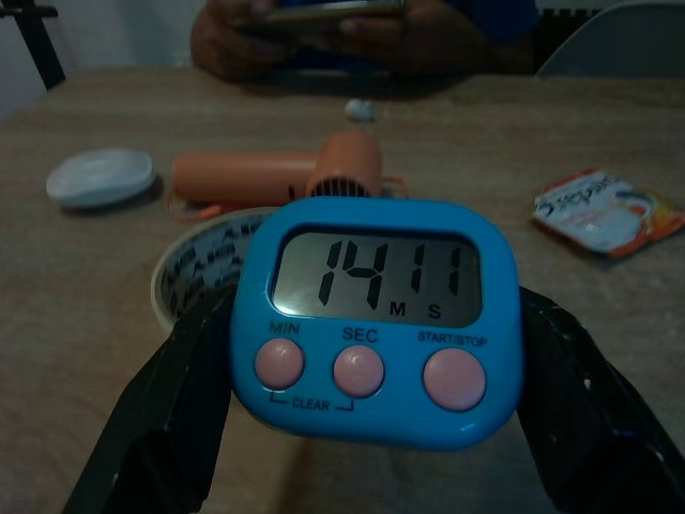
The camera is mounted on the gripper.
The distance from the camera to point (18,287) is 22.7 cm.
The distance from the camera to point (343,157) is 24.6 cm.
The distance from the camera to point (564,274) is 22.4 cm.
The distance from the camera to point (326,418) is 8.0 cm.
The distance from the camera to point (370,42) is 40.0 cm.
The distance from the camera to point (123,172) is 28.3 cm.
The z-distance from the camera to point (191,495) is 7.1 cm.
